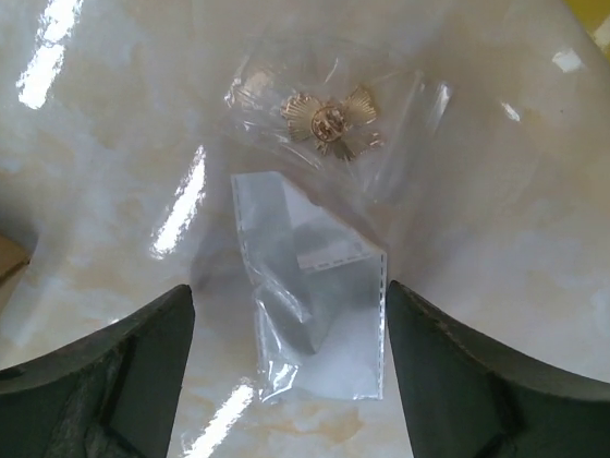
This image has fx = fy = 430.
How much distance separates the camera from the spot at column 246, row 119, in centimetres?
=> around 13.1 centimetres
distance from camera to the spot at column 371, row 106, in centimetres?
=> around 12.8 centimetres
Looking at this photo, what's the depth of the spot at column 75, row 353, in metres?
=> around 0.085 metres
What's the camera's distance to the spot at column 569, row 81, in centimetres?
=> around 12.3 centimetres
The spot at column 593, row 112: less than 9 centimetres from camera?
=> nope
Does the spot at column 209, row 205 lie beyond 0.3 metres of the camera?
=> nope
